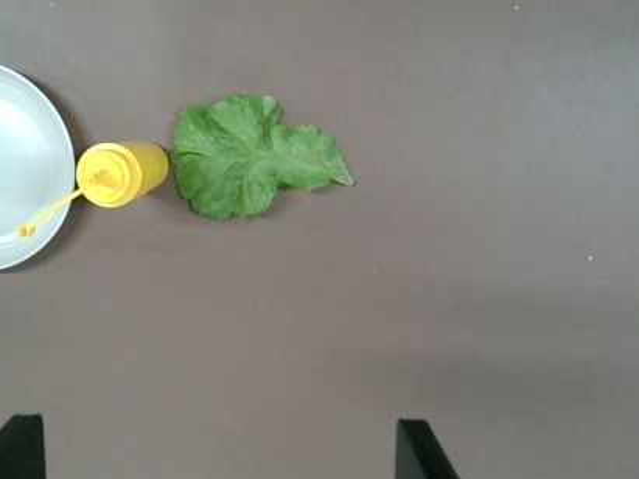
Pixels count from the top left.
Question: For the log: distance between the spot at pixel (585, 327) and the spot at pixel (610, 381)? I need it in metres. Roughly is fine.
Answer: I get 0.06 metres.

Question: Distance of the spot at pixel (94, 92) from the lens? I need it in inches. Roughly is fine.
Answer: 22 inches or so.

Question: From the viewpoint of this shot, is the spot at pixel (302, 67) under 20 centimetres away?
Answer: Nope

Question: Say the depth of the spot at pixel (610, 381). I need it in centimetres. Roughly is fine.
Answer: Maybe 63 centimetres.

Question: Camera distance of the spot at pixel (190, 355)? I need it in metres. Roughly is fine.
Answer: Close to 0.60 metres.

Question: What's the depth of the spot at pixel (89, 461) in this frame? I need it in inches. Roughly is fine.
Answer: It's 24 inches away.

